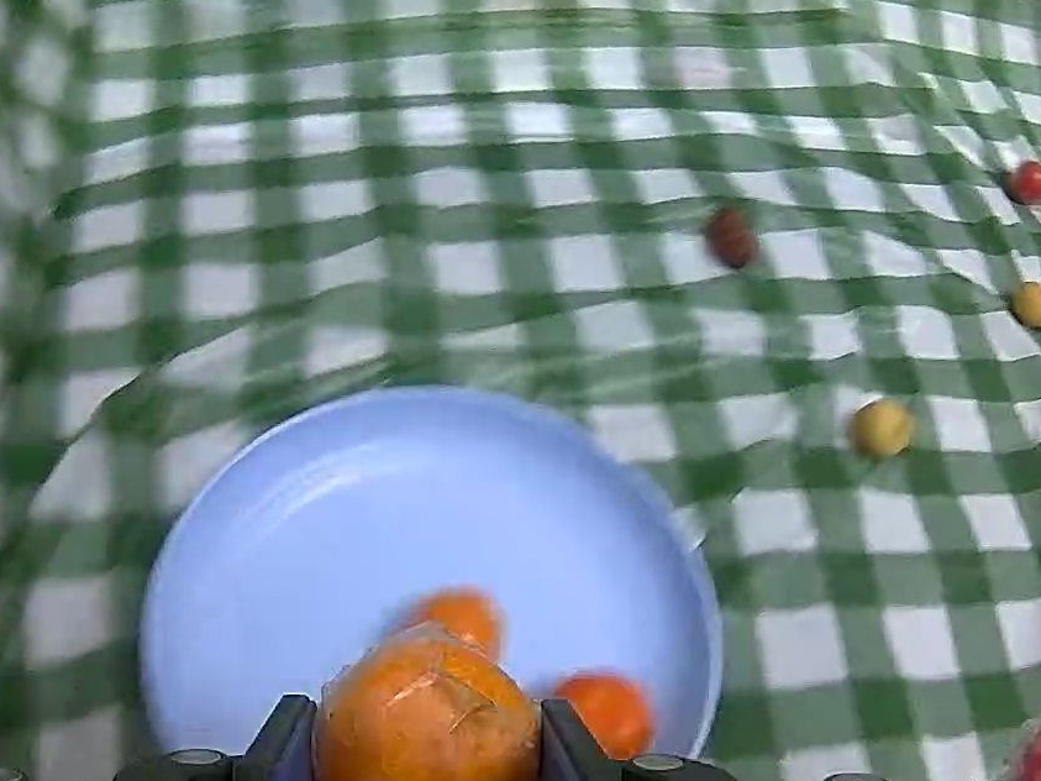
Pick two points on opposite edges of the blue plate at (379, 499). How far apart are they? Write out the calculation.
True span ≈ 20.1 cm
Edges: (154, 569), (708, 572)
Span in pixels = √((708 - 154)² + (572 - 569)²) = 554 px
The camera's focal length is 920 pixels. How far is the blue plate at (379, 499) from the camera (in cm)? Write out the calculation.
Distance = focal length × true span / span in pixels = 920 × 20.1 / 554 = 33.4 cm
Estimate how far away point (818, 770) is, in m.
0.310
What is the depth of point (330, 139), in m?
0.492
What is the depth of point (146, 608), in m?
0.304
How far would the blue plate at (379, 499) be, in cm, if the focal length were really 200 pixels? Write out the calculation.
Distance = focal length × true span / span in pixels = 200 × 20.1 / 554 = 7.3 cm
